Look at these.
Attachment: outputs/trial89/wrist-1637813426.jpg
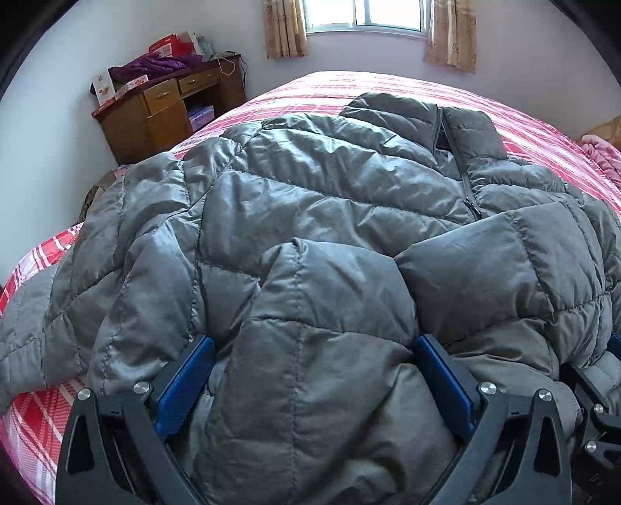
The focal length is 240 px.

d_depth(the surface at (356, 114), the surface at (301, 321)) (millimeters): 134
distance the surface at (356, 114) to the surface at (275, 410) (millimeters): 264
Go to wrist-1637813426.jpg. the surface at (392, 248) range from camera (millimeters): 120
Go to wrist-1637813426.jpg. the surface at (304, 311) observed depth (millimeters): 84
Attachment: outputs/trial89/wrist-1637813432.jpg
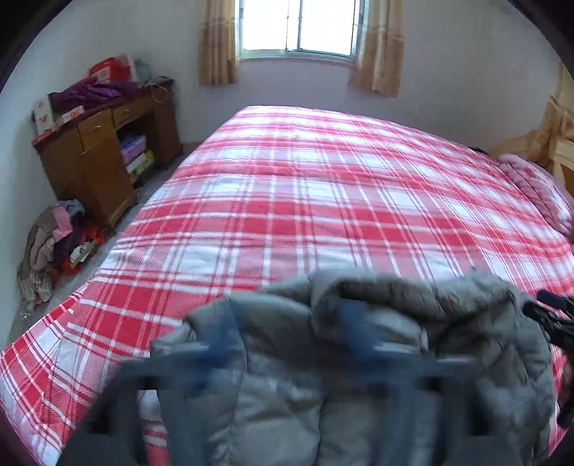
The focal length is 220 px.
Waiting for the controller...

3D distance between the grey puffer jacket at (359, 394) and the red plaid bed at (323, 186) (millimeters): 333
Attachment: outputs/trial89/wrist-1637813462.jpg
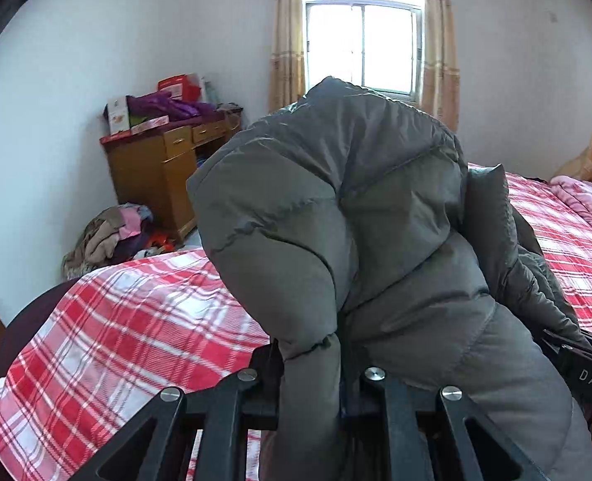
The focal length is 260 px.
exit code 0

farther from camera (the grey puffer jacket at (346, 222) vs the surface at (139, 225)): surface at (139, 225)
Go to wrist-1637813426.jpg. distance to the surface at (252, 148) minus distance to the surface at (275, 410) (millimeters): 90
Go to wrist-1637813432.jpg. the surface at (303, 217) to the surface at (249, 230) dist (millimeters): 79
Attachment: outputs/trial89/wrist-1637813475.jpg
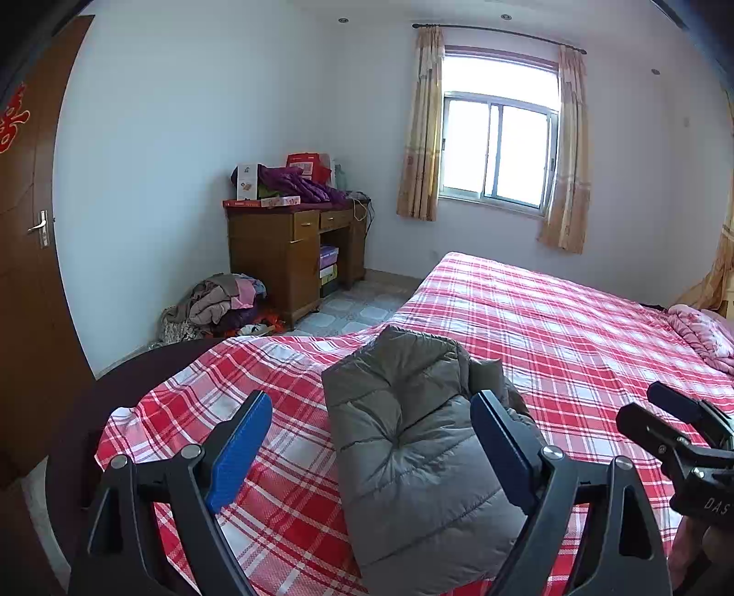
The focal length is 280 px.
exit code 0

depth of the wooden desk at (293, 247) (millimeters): 1631
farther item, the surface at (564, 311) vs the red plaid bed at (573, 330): surface at (564, 311)
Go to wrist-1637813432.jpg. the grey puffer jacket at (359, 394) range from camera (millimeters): 131
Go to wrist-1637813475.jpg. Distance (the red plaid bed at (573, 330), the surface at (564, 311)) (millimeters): 187
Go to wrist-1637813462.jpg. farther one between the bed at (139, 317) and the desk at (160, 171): desk
